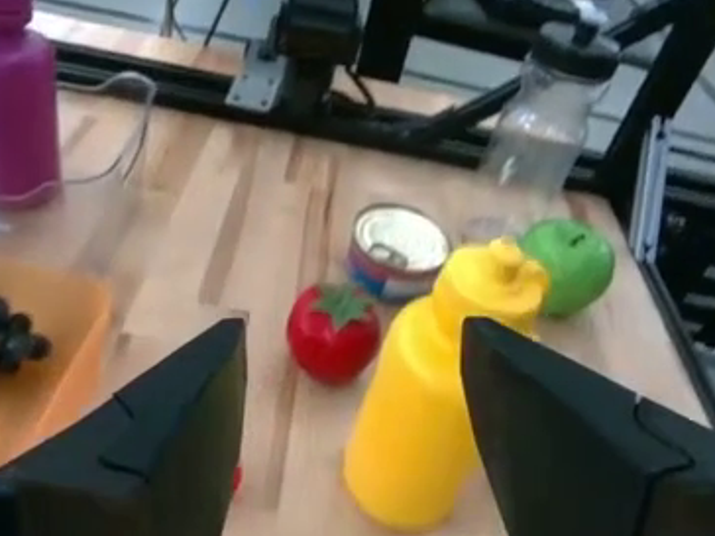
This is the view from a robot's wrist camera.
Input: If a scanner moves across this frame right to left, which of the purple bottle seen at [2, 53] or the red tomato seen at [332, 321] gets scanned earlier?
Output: the red tomato
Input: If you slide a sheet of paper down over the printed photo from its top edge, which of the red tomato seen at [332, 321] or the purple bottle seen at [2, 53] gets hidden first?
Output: the purple bottle
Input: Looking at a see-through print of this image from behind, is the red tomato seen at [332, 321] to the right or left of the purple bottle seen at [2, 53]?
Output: left
